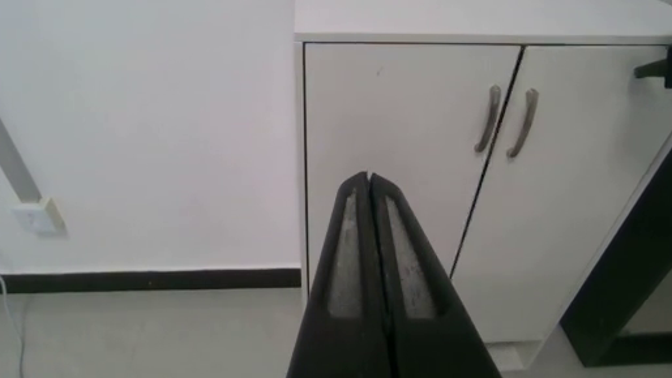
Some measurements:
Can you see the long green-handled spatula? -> No.
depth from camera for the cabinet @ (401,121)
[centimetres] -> 49.1
